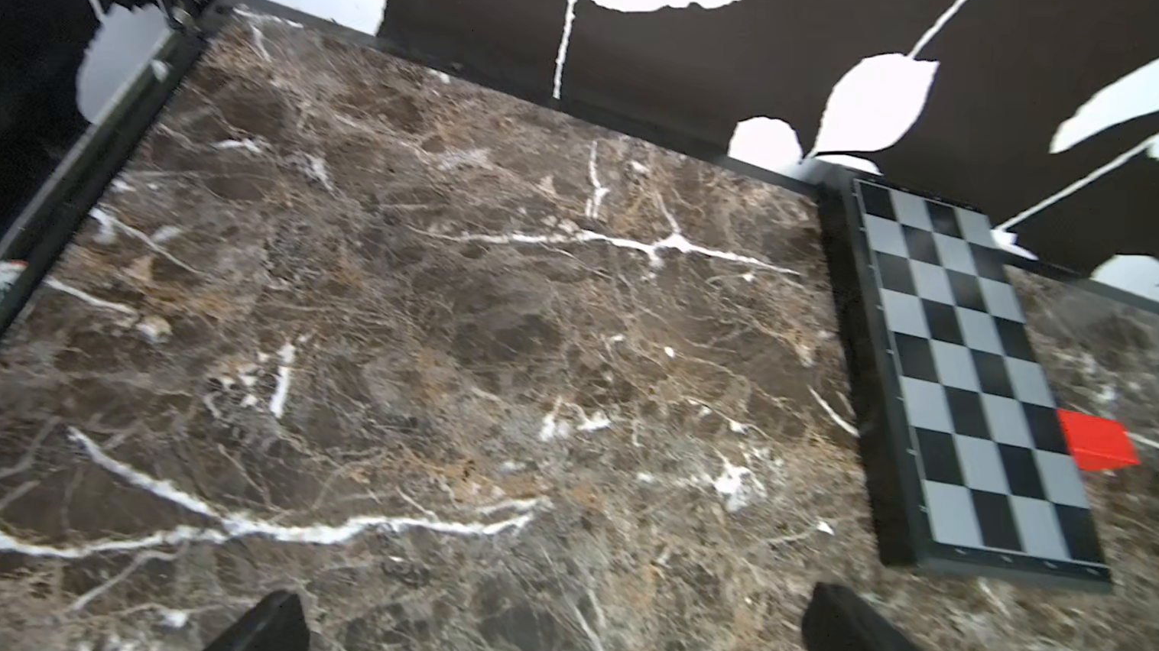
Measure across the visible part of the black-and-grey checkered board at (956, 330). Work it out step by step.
Actual size: about 25.3 cm
Opposite edges: (919, 197), (1019, 554)
Size in pixels = sqrt((1019 - 919)^2 + (554 - 197)^2) = 371 px
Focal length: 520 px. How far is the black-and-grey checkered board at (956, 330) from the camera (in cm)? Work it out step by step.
Distance = focal length * actual size / size in pixels = 520 * 25.3 / 371 = 35.5 cm
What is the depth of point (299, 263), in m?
0.308
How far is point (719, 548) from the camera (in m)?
0.295
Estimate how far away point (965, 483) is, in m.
0.317
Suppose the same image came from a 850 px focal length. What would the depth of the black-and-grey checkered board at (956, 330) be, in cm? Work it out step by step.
Distance = focal length * actual size / size in pixels = 850 * 25.3 / 371 = 58.0 cm
